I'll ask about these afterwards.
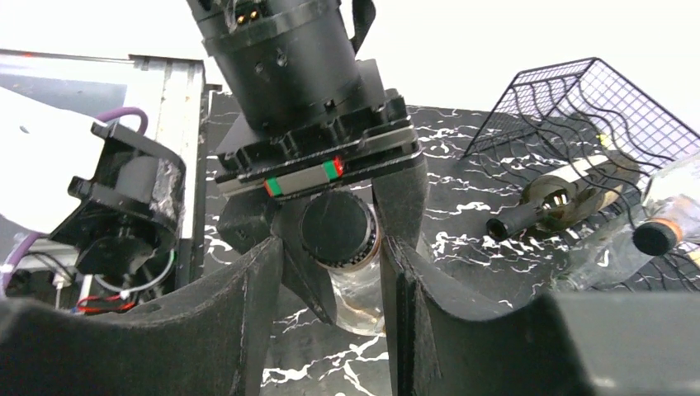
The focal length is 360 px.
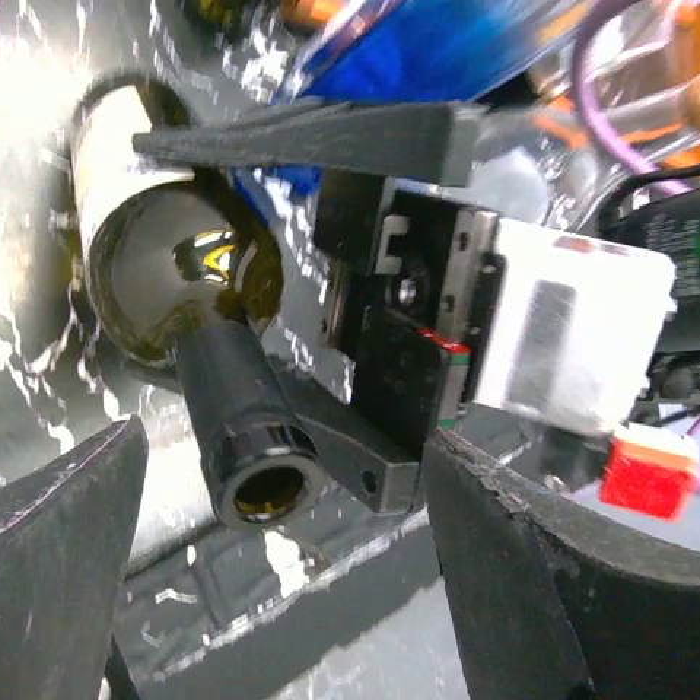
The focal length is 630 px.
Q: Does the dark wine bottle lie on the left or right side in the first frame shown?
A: right
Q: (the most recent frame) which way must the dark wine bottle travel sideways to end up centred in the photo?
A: right
